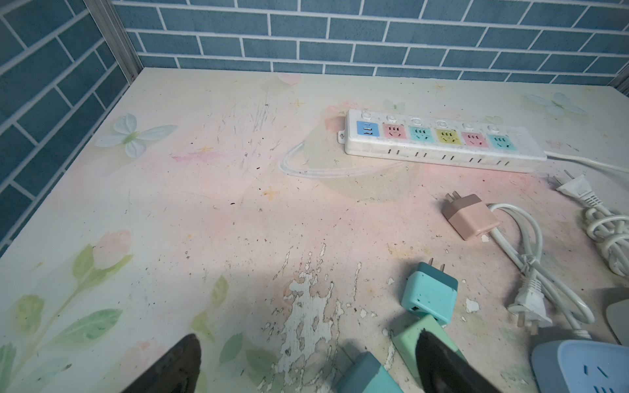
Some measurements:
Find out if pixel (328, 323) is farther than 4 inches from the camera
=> Yes
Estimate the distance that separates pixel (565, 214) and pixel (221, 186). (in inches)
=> Roughly 18.9 inches
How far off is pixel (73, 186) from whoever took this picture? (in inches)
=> Roughly 11.7 inches
